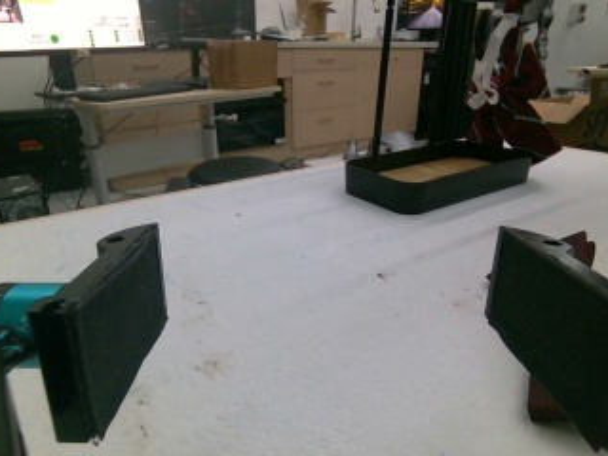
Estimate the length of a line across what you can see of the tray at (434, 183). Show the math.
Physical size ~ 19.8 cm
Opposite edges: (349, 193), (530, 159)
Size in pixels = sqrt((530 - 349)**2 + (193 - 159)**2) = 184 px
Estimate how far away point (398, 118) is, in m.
3.25
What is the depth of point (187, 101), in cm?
145.9
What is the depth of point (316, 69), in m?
2.78
